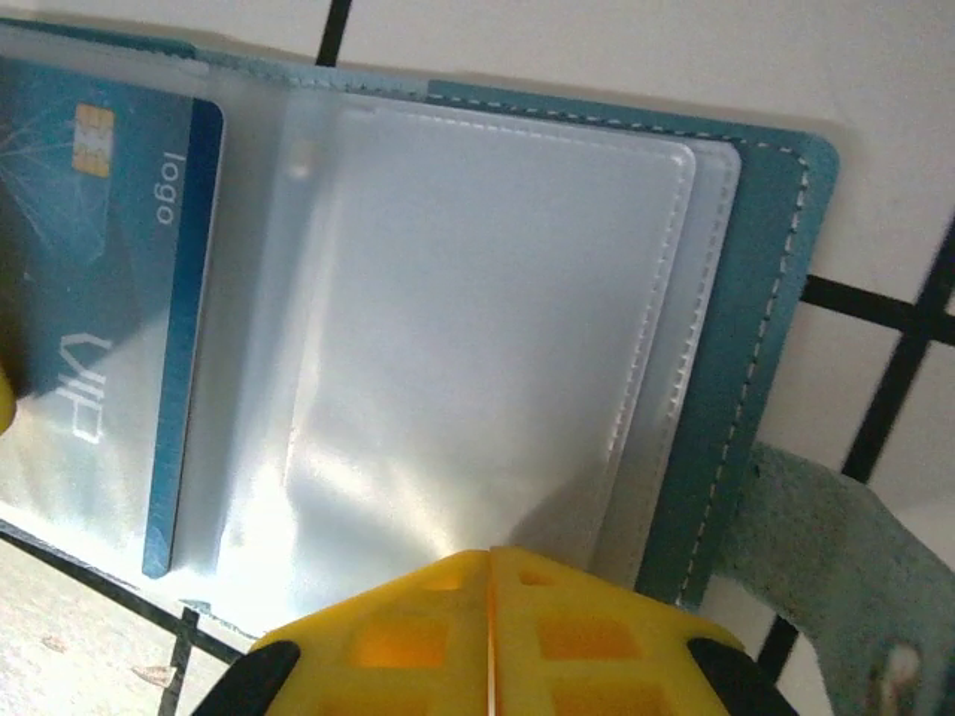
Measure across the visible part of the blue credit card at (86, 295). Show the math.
True size ≈ 8.4 cm
Edges: (59, 520), (113, 83)
Size in pixels = √((113 − 59)² + (520 − 83)²) = 440 px
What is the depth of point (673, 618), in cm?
6.7
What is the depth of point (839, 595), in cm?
8.3
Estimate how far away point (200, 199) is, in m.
0.10
